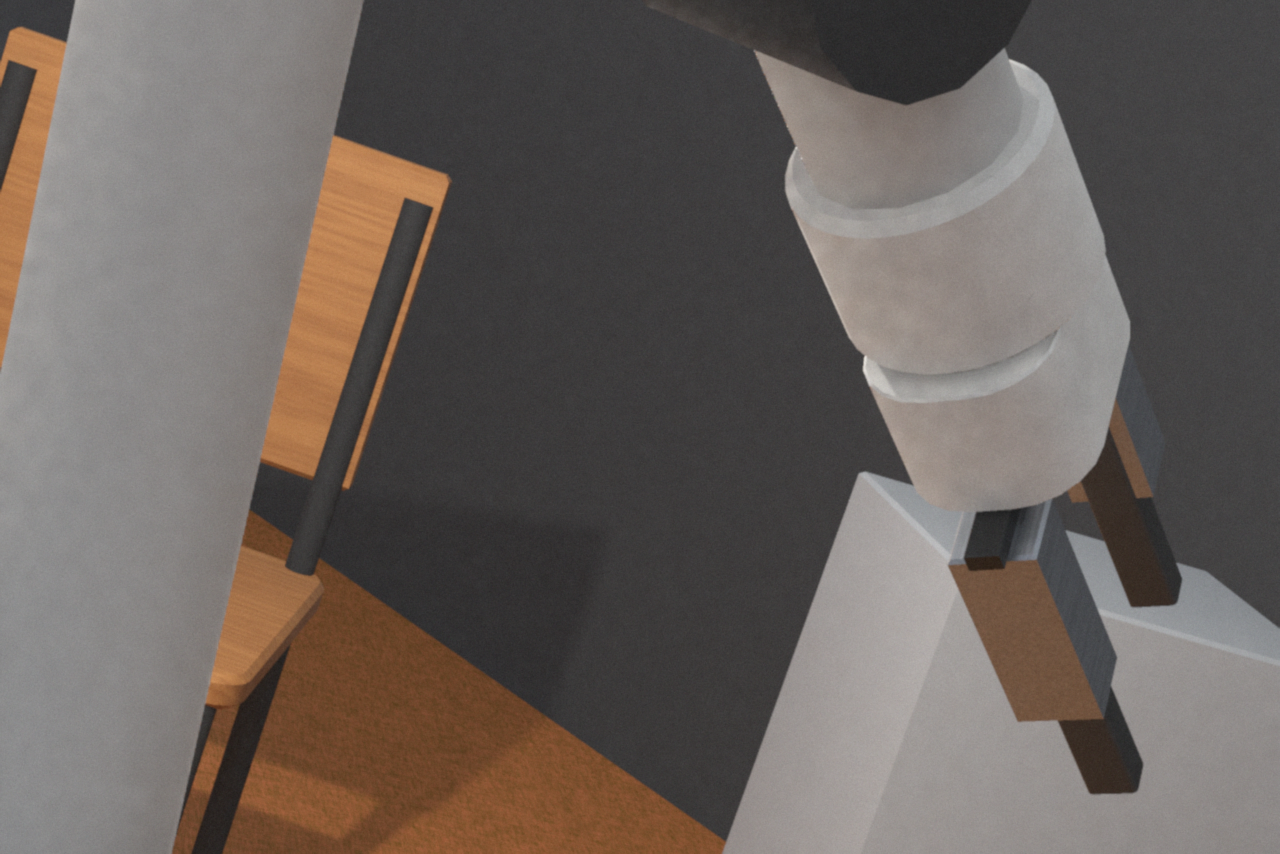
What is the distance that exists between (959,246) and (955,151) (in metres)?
0.024

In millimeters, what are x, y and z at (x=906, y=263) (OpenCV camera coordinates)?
(65, -40, 745)

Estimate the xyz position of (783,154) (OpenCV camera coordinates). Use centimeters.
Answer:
(19.3, -36.6, 408.1)

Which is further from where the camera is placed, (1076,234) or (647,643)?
(647,643)

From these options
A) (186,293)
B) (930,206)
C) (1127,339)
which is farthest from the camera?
(1127,339)

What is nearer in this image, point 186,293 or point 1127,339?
point 186,293

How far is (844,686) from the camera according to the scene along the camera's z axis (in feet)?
8.807

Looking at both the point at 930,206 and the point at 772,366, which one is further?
the point at 772,366

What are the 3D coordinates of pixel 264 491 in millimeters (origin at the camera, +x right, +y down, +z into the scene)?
(-597, 102, 4831)

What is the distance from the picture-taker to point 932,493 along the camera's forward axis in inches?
31.31

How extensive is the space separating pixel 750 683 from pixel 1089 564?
1.332 m

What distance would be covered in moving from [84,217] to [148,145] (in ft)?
0.069

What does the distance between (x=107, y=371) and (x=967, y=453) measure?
25.2 centimetres

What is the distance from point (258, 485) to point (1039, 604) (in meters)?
4.113

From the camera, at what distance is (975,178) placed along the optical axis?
73.9 cm

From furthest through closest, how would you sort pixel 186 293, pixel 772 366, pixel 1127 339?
pixel 772 366 → pixel 1127 339 → pixel 186 293

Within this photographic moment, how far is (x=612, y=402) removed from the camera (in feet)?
13.998

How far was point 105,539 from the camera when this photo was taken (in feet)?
2.045

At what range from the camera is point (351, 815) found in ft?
11.875

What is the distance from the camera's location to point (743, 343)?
4.093 meters

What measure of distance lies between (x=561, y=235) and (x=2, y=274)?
1677mm

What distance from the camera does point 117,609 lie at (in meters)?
0.628

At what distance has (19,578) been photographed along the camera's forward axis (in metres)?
0.628
